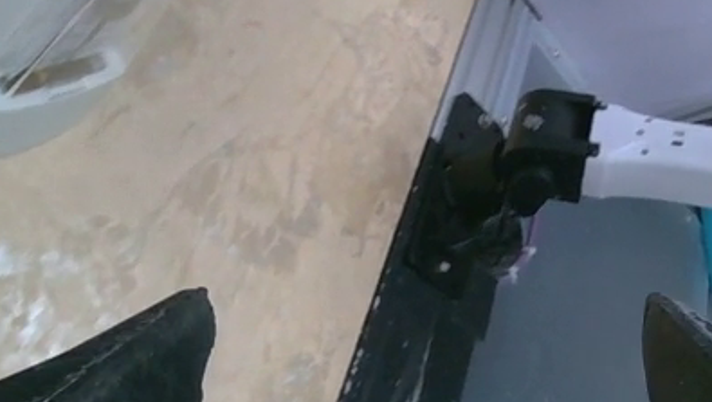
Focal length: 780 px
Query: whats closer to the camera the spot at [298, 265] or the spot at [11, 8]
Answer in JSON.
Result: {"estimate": "spot at [11, 8]"}
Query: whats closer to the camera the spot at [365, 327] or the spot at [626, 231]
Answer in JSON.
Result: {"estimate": "spot at [365, 327]"}
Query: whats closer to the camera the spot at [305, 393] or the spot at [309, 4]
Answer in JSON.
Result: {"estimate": "spot at [305, 393]"}
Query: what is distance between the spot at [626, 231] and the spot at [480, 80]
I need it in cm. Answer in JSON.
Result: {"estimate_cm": 29.6}
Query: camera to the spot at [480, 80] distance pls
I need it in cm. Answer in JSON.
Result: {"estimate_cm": 77.1}
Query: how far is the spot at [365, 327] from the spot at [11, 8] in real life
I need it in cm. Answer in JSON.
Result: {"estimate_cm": 34.0}
